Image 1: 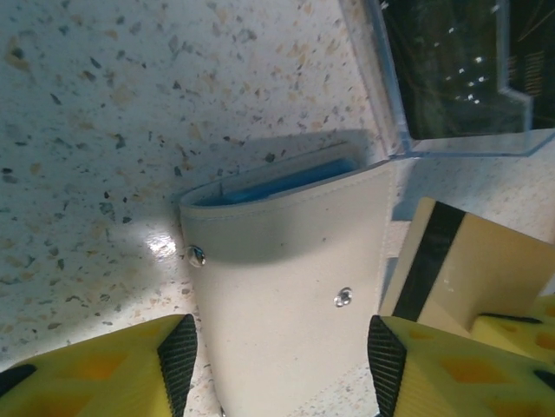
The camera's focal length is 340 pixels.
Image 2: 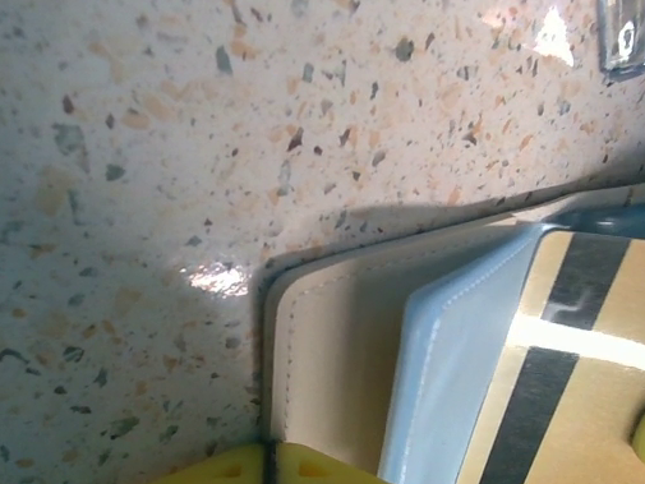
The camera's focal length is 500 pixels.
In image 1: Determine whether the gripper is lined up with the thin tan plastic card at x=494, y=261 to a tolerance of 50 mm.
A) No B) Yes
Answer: A) No
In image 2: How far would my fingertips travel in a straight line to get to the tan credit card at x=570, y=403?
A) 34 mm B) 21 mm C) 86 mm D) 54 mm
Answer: C) 86 mm
